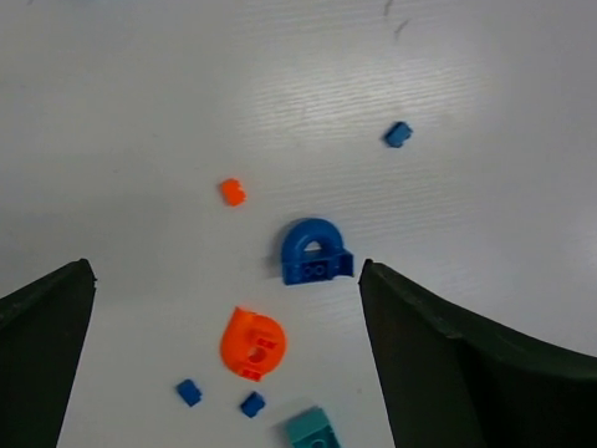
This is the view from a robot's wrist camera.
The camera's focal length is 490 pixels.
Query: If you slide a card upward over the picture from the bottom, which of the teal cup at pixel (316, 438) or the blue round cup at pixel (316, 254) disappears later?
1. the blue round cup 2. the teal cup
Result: 1
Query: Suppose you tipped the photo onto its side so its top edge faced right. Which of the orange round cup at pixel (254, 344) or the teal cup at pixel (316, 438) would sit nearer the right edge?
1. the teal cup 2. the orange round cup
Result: 2
